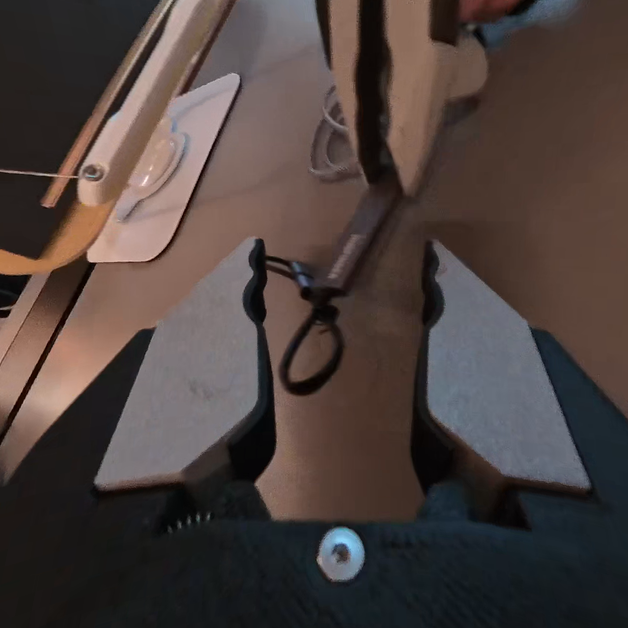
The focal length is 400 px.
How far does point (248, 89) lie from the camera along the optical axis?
0.39 metres

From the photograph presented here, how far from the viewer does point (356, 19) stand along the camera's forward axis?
0.562 feet

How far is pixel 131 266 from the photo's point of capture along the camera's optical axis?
1.303 ft

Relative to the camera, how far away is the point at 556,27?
0.642 feet

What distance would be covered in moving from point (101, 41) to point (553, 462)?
1.223ft

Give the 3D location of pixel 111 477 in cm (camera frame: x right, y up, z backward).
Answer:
(-3.1, -2.5, -6.8)

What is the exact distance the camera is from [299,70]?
34.2 centimetres

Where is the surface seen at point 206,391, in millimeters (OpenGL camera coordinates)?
(-20, -14, -80)

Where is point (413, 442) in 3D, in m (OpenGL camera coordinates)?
(0.020, -0.025, -0.079)

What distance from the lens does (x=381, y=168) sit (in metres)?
0.20

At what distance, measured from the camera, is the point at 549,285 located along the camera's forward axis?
0.518 feet

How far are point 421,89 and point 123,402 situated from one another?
0.505 feet

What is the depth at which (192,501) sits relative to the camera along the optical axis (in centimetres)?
6.9

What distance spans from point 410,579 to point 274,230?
25.4cm

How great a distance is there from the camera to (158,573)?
5.3 centimetres
